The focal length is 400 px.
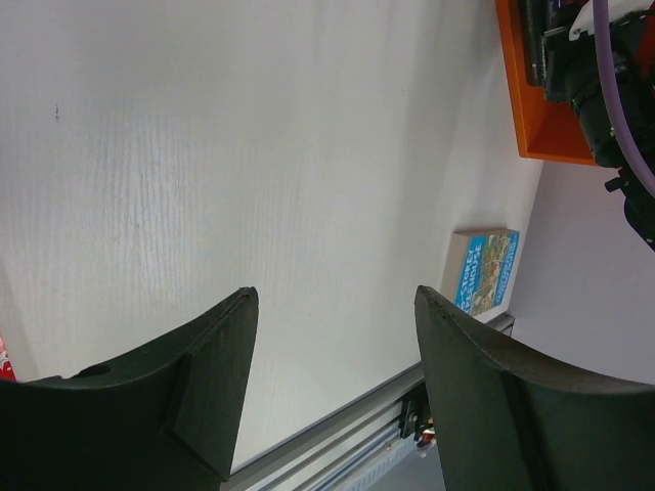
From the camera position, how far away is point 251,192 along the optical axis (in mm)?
278

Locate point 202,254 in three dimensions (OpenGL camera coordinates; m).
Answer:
(-0.086, -0.005, -0.262)

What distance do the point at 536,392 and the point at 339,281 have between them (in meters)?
0.32

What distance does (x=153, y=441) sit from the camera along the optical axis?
67mm

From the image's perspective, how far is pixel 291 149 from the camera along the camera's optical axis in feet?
0.96

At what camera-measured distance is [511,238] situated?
628 millimetres

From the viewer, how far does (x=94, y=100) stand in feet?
0.64

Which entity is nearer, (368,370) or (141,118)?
(141,118)

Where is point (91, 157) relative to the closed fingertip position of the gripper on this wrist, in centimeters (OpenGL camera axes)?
(-12.3, 6.4, -5.2)

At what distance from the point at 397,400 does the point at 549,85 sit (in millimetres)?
415

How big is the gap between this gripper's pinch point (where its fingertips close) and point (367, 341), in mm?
308

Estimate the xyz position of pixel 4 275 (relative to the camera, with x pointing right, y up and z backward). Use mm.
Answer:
(-156, -14, -187)

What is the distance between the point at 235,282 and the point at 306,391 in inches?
6.12

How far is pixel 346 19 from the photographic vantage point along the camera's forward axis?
0.30m

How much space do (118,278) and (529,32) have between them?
1.716 ft

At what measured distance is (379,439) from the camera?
1.704ft

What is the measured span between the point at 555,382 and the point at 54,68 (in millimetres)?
225

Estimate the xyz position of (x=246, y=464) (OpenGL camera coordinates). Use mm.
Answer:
(-77, -194, -352)

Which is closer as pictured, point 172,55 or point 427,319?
point 427,319

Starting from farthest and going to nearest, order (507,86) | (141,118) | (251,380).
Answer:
1. (507,86)
2. (251,380)
3. (141,118)

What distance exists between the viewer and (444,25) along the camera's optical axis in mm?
392

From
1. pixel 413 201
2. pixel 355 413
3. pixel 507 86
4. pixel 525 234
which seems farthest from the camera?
pixel 525 234

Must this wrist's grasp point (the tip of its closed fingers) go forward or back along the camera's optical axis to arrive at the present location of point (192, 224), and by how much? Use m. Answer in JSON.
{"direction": "forward", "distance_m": 0.103}

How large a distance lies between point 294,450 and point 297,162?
28.2cm

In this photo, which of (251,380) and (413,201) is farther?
(413,201)

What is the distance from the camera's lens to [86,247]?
0.21 metres

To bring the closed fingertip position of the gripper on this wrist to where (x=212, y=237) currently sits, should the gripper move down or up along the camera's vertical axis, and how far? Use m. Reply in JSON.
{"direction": "up", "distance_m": 0.025}
